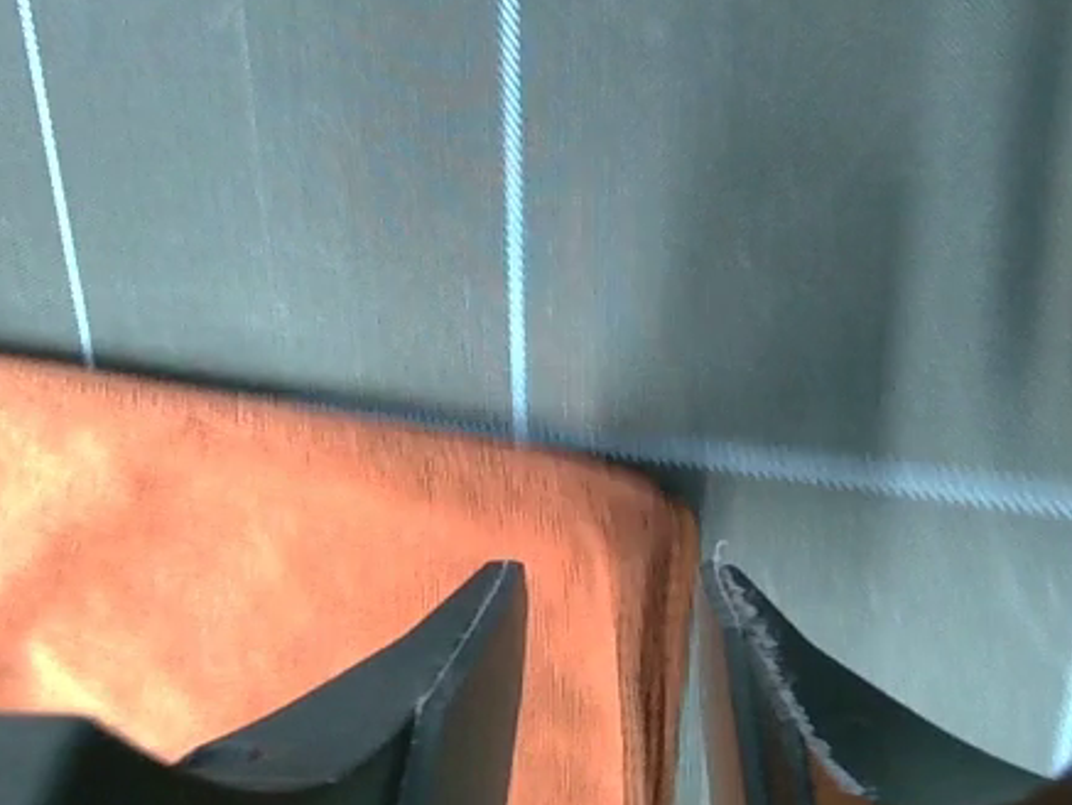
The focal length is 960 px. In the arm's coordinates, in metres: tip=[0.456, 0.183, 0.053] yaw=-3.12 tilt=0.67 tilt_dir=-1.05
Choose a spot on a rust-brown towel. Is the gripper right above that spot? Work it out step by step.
Rust-brown towel: at (155, 558)
Where the gripper would land: (658, 532)
Offset right in the image ≈ -0.123 m
Offset up in the image ≈ -0.023 m
Image right, in the arm's axes = (cos(yaw), sin(yaw)) = (cos(-3.12), sin(-3.12)) = (-1.000, -0.022)
Image up, in the arm's axes = (-sin(yaw), cos(yaw)) = (0.022, -1.000)
Move = offset right × image right + offset up × image up = -0.123 × (-1.000, -0.022) + (-0.023) × (0.022, -1.000) = (0.122, 0.026) m
New position = tip + move = (0.456, 0.183) + (0.122, 0.026) = (0.578, 0.209) m
Distance to move = √(0.122² + 0.026²) = 0.125 m
Lined up (within 0.02 m)? 0.125 ≥ 0.02, so no
